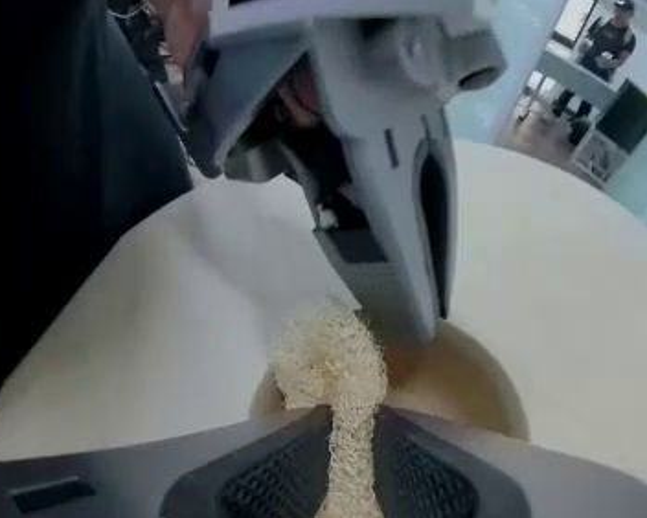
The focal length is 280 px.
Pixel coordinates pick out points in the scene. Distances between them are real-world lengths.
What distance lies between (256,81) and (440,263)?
0.110 m

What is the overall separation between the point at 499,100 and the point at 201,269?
5.020ft

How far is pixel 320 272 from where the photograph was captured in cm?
20.8

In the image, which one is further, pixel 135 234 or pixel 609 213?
pixel 609 213

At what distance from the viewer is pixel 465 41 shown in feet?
0.248

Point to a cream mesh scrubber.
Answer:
[331, 359]

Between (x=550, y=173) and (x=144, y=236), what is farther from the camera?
(x=550, y=173)

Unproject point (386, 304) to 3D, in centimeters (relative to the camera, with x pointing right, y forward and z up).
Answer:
(2.5, 10.8, -1.8)

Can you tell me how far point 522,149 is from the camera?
187.8 cm

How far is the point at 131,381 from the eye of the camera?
0.152 m

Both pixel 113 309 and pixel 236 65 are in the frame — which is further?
pixel 113 309

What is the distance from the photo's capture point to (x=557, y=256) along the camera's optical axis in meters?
0.227

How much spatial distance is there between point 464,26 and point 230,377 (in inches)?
8.06

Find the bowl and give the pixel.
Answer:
[475, 379]

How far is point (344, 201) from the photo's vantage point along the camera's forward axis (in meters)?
0.097

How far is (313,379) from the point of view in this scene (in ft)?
0.363

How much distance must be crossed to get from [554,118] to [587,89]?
795mm

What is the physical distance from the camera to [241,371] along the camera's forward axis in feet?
0.530

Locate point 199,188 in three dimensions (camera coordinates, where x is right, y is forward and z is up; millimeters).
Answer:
(-123, 261, 70)
